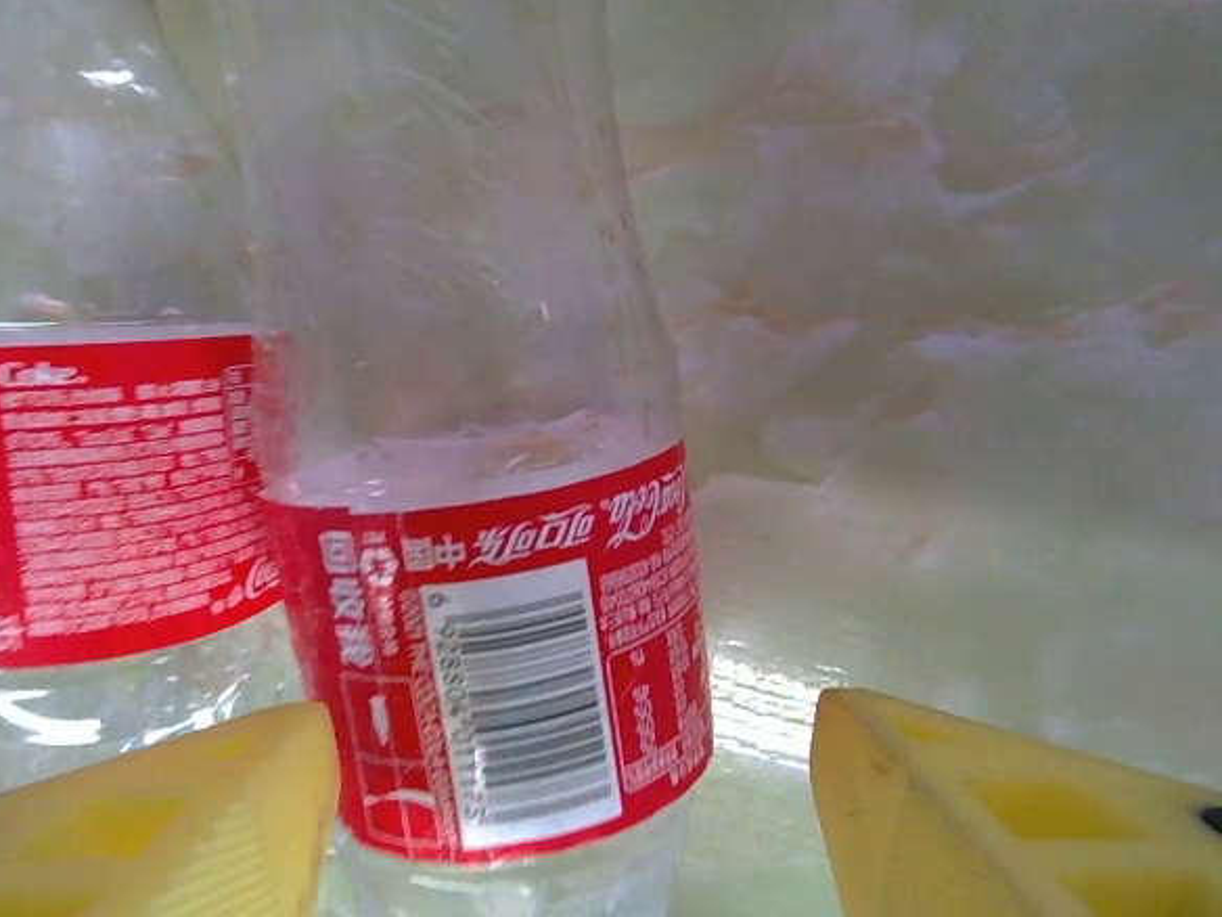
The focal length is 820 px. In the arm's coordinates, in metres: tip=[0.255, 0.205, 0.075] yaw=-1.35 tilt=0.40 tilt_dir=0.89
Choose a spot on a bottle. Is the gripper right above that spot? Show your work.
Bottle: pixel (84, 576)
Going straight down, the gripper lands at: (584, 713)
Gap right in the image ≈ -0.071 m
Gap up in the image ≈ 0.014 m
Image right, in the arm's axes = (cos(yaw), sin(yaw)) = (cos(-1.35), sin(-1.35)) = (0.219, -0.976)
Image up, in the arm's axes = (-sin(yaw), cos(yaw)) = (0.976, 0.219)
Move = gap right × image right + gap up × image up = -0.071 × (0.219, -0.976) + 0.014 × (0.976, 0.219) = (-0.002, 0.072) m
Goal = tip + move = (0.255, 0.205) + (-0.002, 0.072) = (0.253, 0.277) m
Length of the move = √((-0.002)² + 0.072²) = 0.072 m
Lined up (within 0.02 m)? 0.072 ≥ 0.02, so no
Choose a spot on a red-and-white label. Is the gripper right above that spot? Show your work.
Red-and-white label: pixel (76, 482)
Going straight down, the gripper lands at: (584, 713)
Gap right in the image ≈ -0.070 m
Gap up in the image ≈ 0.027 m
Image right, in the arm's axes = (cos(yaw), sin(yaw)) = (cos(-1.35), sin(-1.35)) = (0.219, -0.976)
Image up, in the arm's axes = (-sin(yaw), cos(yaw)) = (0.976, 0.219)
Move = gap right × image right + gap up × image up = -0.070 × (0.219, -0.976) + 0.027 × (0.976, 0.219) = (0.011, 0.074) m
Goal = tip + move = (0.255, 0.205) + (0.011, 0.074) = (0.266, 0.279) m
Length of the move = √(0.011² + 0.074²) = 0.075 m
Lined up (within 0.02 m)? 0.075 ≥ 0.02, so no
